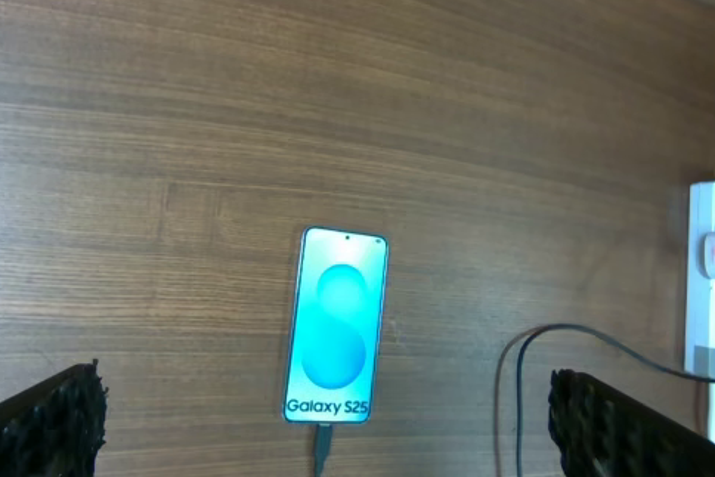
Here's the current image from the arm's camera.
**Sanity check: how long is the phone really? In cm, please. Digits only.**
14.4

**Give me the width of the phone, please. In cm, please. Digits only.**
6.8

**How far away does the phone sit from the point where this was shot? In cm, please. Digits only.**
37.2

